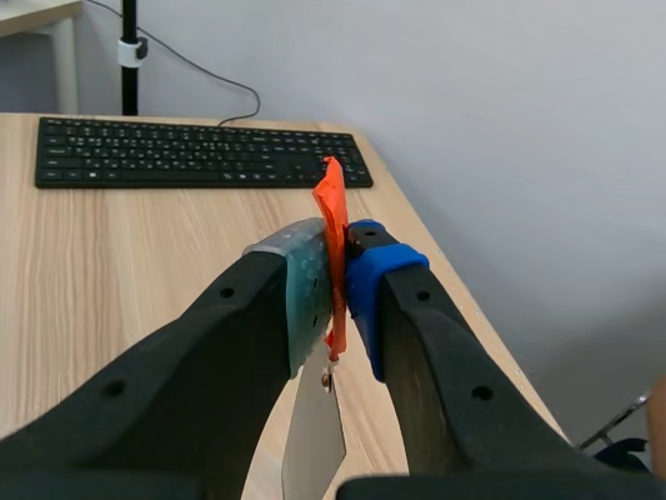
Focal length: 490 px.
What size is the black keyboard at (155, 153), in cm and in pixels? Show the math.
True size: about 40.7 cm
Edges: (38, 153), (359, 153)
Apparent size = 359 - 38 = 321 px
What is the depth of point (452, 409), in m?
0.06
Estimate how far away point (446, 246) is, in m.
0.92
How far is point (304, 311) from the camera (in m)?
0.11
